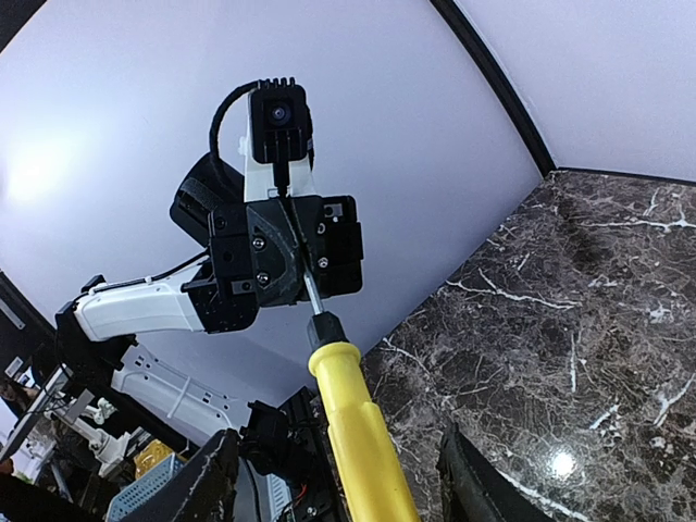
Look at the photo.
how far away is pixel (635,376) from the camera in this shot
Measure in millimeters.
Looks like 300 mm.
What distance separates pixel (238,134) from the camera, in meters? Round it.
Around 0.59 m.
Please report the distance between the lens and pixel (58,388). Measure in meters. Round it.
Roughly 0.66 m from the viewpoint.
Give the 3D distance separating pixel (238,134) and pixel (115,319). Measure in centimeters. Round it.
They're about 36 cm apart.
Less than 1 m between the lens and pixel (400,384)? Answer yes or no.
yes
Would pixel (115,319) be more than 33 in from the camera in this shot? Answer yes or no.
no
